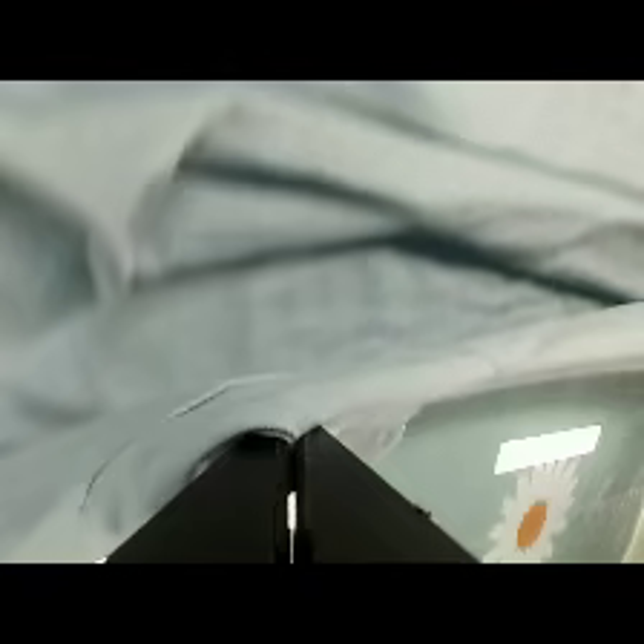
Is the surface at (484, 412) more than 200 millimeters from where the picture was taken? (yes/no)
Yes
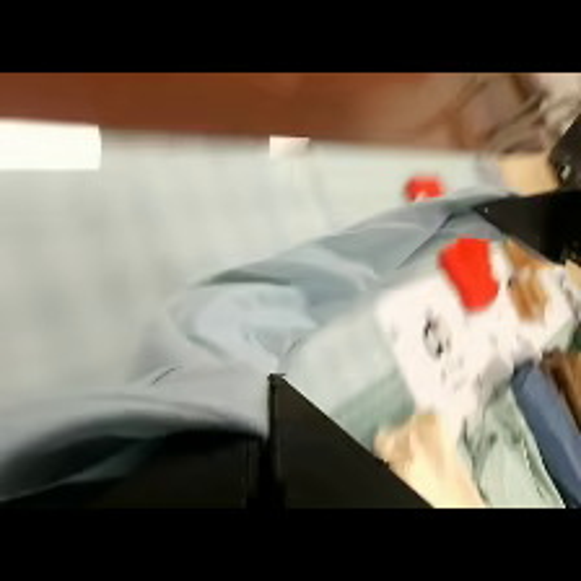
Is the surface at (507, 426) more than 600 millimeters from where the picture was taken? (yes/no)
Yes
